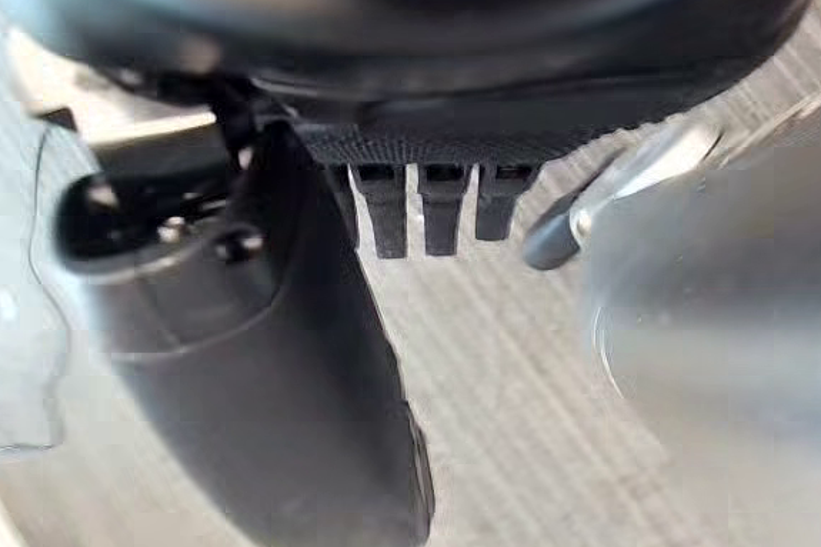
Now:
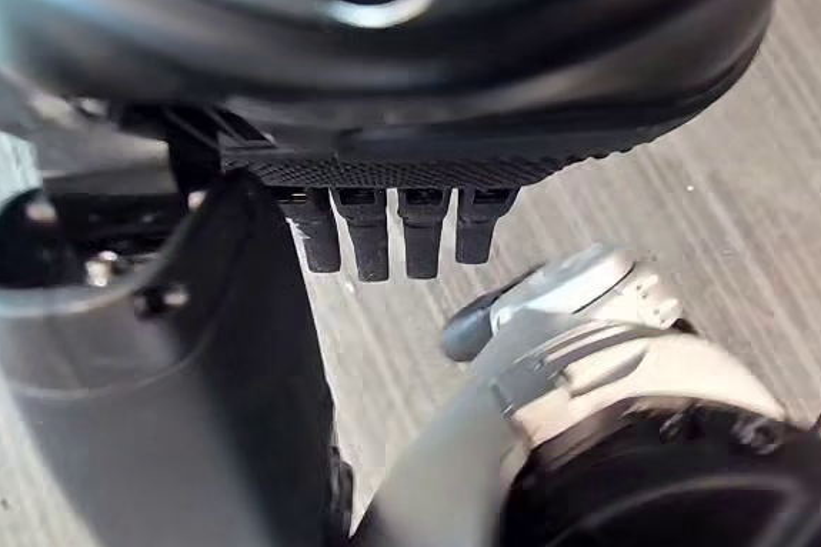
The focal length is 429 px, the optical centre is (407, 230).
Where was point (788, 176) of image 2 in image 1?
out of view
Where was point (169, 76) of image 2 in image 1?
on the gripper
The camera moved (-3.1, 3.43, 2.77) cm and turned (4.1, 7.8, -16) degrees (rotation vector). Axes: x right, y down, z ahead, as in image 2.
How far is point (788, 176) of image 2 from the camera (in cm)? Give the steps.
Match in image 1: out of view, so can't triangulate
Depth: about 52.7 cm
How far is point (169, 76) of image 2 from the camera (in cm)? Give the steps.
Match in image 1: it moves with the camera, so can't triangulate
Depth: about 5.3 cm
